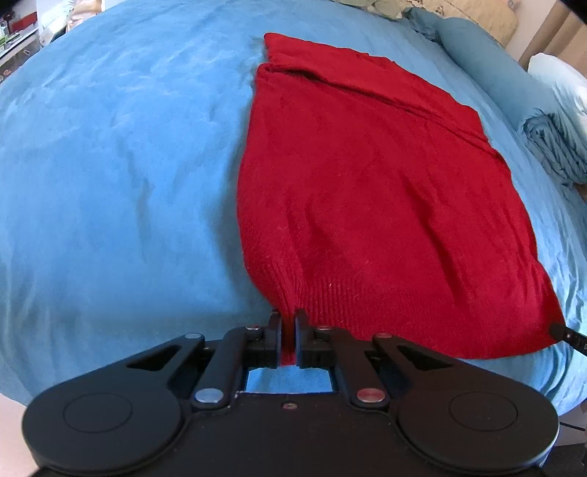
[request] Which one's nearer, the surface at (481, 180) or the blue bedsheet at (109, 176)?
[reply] I'd say the blue bedsheet at (109, 176).
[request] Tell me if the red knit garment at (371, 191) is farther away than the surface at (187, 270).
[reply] Yes.
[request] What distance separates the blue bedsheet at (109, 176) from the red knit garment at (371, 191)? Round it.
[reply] Looks like 0.23 meters.
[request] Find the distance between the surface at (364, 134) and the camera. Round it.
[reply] Depth: 0.28 meters.
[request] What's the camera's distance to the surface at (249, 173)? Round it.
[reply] Roughly 0.21 meters from the viewpoint.
